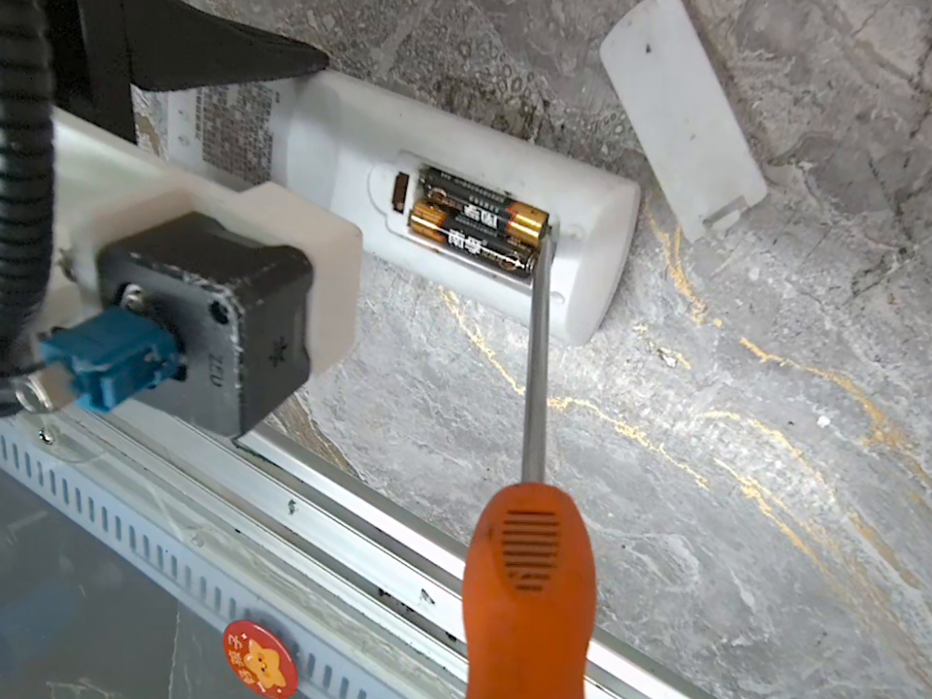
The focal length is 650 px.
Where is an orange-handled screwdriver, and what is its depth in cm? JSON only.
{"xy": [524, 662], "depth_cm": 9.5}
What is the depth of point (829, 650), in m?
0.221
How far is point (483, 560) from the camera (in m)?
0.108
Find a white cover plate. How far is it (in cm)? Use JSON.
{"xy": [684, 114], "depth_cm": 17.9}
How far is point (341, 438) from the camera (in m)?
0.284
